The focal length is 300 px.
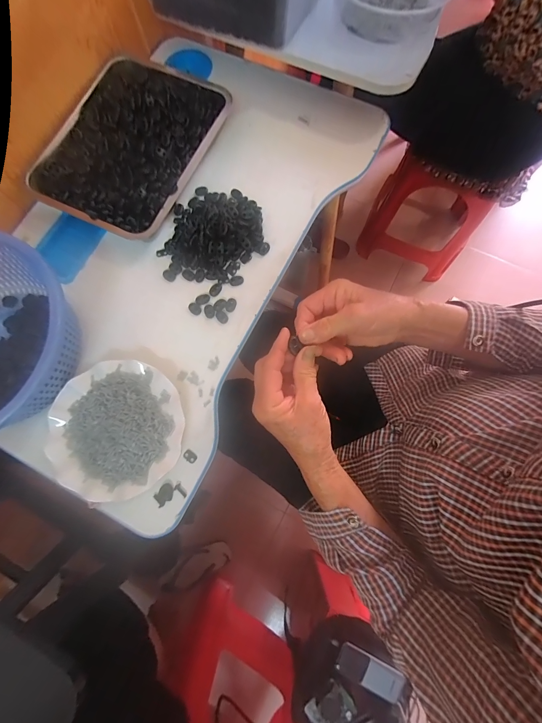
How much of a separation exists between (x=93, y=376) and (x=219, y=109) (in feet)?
1.573

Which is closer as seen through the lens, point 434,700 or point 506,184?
point 434,700

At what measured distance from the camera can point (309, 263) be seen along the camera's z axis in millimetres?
1132

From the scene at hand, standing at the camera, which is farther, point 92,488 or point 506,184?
point 506,184

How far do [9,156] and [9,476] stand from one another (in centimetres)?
55.5

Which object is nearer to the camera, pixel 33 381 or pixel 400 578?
pixel 400 578

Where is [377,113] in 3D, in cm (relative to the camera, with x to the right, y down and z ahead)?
(19.0, -44.1, 53.2)

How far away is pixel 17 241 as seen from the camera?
15.18 inches

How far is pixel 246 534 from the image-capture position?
3.323 feet

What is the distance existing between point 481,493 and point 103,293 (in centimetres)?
56.3

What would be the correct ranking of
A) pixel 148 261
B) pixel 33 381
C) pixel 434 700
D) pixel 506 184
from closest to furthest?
1. pixel 434 700
2. pixel 33 381
3. pixel 148 261
4. pixel 506 184

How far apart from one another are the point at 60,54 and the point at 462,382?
0.770 metres

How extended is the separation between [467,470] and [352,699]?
0.608 m

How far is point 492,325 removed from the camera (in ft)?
1.083

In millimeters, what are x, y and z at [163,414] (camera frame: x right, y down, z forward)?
(-150, 74, 415)

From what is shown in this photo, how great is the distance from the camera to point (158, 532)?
15.71 inches

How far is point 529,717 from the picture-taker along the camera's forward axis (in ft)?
0.590

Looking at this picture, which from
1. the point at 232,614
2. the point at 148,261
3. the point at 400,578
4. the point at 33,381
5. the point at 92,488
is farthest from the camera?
the point at 232,614

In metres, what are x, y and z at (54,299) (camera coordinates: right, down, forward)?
(-0.277, -0.079, 0.382)

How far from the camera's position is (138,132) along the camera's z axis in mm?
482

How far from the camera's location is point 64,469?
0.402 metres

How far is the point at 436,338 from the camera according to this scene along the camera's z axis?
343 millimetres

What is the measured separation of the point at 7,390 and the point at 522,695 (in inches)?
23.51
